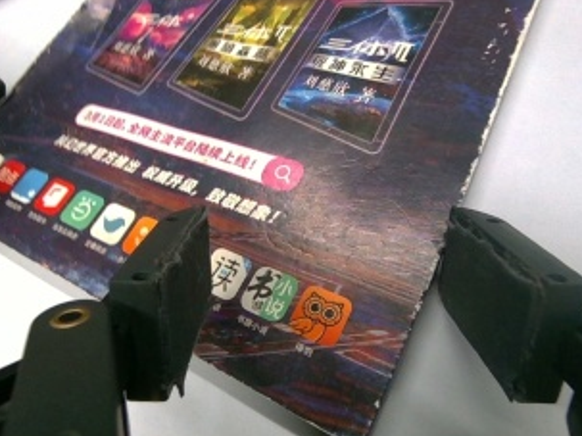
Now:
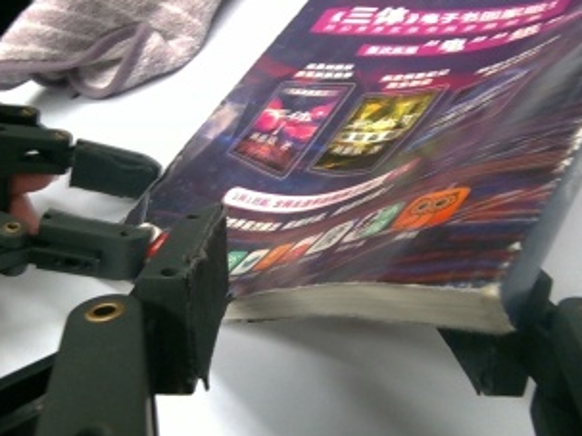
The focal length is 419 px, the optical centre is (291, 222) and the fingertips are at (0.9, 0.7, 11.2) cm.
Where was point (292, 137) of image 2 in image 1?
[157, 44]
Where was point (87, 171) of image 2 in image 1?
out of view
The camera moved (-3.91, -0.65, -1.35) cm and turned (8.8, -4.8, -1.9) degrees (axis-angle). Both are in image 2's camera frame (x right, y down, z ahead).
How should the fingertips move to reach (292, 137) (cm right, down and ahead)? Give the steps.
In image 1: (157, 44)
Lens distortion: small
With the camera's turn undone = (157, 44) rotated by (-8.8, 4.8, 1.9) degrees = (205, 115)
Shift in x = 205 - 292 = -87 px
Pixels from centre = 205 - 291 = -86 px
Depth = (focal length × move right - pixels from centre × move ahead) / shift = (419 × (-3.91) - (-86) × (-1.35)) / (-87) = (-1638.29 - 116.1) / (-87) = -1754.39 / (-87) = 20.2 cm
Right of the camera = (x - centre x) × depth / focal length = (292 - 291) × 20.2 / 419 = 0.0 cm
Down from the camera = (y - centre y) × depth / focal length = (137 - 222) × 20.2 / 419 = -4.1 cm
From the fingertips = (right, down, depth) - fingertips = (0.0, -4.1, 20.2) - (0.9, 0.7, 11.2) = (-0.9, -4.8, 9.0) cm
If I closed now, would that point be between the fingertips? no
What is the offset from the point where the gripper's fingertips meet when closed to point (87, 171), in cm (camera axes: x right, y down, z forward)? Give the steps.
In image 1: out of view, so can't triangulate
Depth ≈ 19.9 cm
Right of the camera = (x - centre x) × depth / focal length = (87 - 291) × 19.9 / 419 = -9.7 cm
Down from the camera = (y - centre y) × depth / focal length = (171 - 222) × 19.9 / 419 = -2.4 cm
From the fingertips = (right, down, depth) - fingertips = (-9.7, -2.4, 19.9) - (0.9, 0.7, 11.2) = (-10.6, -3.1, 8.7) cm
If I closed now, would that point be between the fingertips? no
